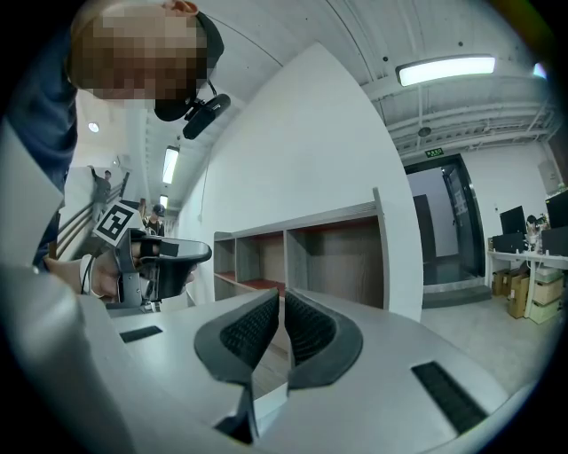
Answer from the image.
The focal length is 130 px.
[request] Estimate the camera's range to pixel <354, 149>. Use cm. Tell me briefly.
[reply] 40.3 centimeters or so.
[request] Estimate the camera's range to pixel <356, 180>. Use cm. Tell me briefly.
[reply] 39.5 centimeters or so.
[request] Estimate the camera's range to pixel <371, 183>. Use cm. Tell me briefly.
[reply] 36.2 centimeters or so.
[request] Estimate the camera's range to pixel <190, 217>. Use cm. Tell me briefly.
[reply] 217.9 centimeters or so.
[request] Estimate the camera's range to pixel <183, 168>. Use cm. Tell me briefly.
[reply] 224.5 centimeters or so.
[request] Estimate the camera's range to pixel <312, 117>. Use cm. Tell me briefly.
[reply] 53.9 centimeters or so.
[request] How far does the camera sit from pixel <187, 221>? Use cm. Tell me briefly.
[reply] 237.6 centimeters, roughly.
